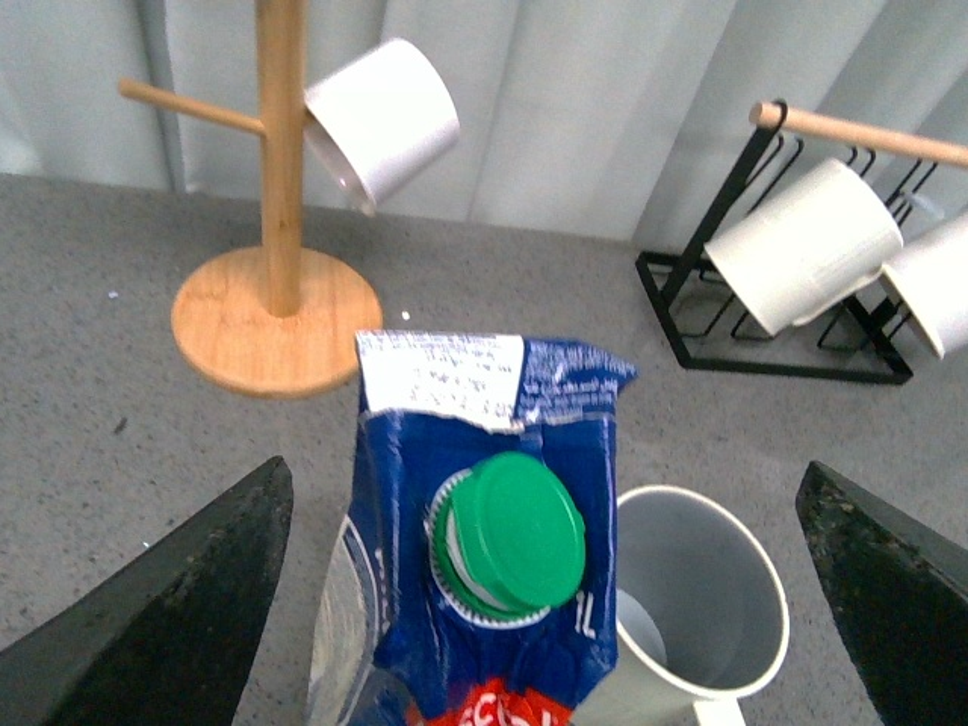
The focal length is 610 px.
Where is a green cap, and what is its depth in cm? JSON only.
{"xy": [508, 528], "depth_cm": 10.8}
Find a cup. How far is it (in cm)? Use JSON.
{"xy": [819, 241], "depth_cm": 39.1}
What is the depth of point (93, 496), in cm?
29.1
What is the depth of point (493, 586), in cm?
10.4
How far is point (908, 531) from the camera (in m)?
0.081
